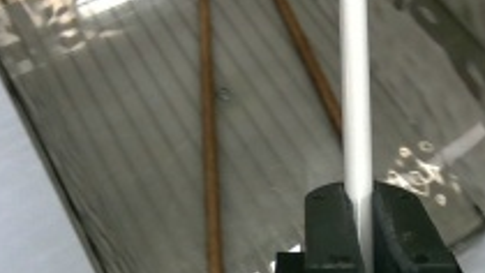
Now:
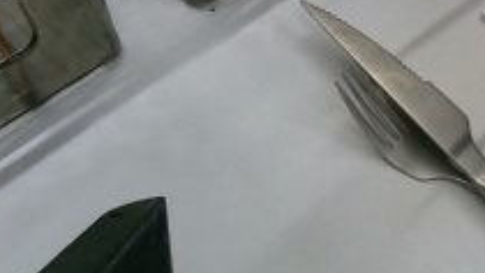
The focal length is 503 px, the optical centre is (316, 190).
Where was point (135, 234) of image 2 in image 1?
on the gripper
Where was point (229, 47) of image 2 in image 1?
out of view
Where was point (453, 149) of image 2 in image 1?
out of view
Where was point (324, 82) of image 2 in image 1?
out of view
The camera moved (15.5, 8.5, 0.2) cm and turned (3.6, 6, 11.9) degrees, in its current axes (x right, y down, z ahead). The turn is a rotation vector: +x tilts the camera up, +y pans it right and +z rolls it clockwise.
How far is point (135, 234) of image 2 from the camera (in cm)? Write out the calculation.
Same point in image 1: it moves with the camera, so can't triangulate
Depth by eye: about 8.3 cm
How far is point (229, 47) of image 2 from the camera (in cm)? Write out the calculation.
Same point in image 1: out of view, so can't triangulate
Depth by eye: about 25.1 cm
